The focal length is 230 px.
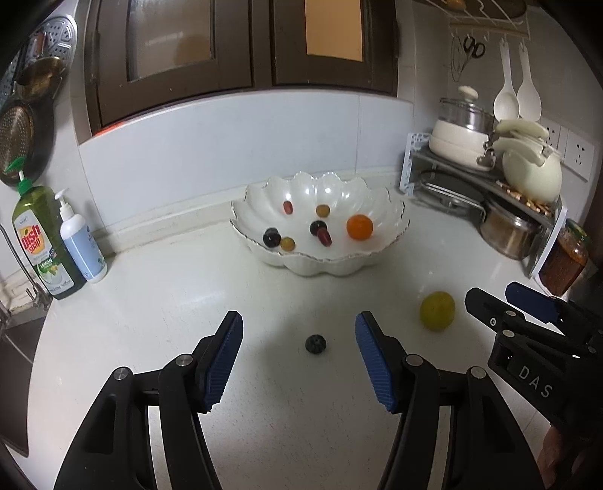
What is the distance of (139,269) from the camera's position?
0.350 m

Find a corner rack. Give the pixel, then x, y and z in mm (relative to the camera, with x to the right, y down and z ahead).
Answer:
[481, 181], at (363, -149, 340)

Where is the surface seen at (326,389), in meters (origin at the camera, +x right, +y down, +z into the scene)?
(0.027, 0.133, 0.203)

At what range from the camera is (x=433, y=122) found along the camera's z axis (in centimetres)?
51.9

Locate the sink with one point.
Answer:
(15, 332)

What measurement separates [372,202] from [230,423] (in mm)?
411

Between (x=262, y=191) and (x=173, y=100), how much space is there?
0.278 metres

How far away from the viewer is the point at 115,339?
234mm

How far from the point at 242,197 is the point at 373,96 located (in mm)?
382

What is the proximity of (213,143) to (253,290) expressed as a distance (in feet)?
0.921

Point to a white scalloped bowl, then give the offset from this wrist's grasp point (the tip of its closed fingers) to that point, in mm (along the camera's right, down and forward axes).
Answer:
[391,211], offset (159, -112, 242)

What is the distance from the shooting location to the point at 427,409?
0.049 m

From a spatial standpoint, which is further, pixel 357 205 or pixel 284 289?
pixel 357 205

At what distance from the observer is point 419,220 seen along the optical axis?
455mm

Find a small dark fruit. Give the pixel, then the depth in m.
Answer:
(316, 343), 0.234 m

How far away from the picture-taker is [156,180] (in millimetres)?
366

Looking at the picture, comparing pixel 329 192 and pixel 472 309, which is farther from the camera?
pixel 329 192

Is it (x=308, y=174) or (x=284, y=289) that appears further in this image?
(x=308, y=174)

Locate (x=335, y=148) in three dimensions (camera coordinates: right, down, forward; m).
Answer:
(0.081, -0.239, 0.476)

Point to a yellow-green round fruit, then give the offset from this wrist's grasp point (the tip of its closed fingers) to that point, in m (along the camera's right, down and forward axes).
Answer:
(437, 310), offset (0.161, 0.029, 0.100)

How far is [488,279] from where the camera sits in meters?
0.306

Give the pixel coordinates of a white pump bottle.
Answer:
(80, 245)

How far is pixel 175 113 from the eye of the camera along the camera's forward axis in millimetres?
310
